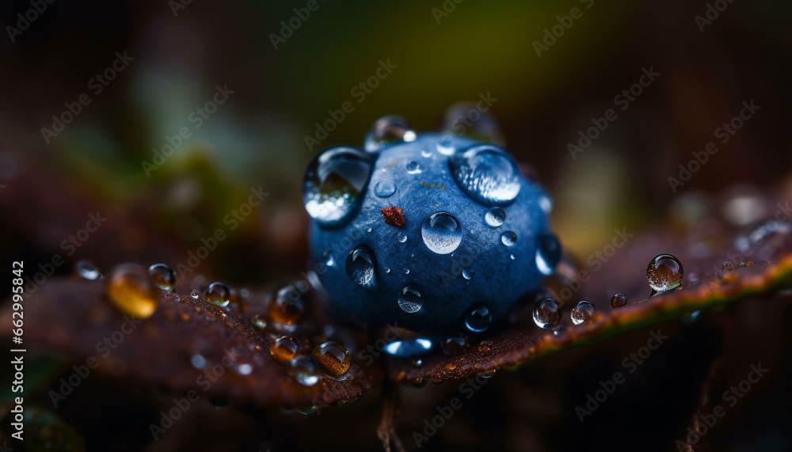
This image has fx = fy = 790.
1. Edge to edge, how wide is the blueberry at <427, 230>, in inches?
approx. 0.5 in
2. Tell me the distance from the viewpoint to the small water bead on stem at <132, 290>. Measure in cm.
approx. 3.5 cm
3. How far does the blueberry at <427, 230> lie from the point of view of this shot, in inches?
approx. 1.6 in
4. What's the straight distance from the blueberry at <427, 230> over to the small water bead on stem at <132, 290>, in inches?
approx. 0.6 in
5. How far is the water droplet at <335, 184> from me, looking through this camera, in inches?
approx. 1.7 in
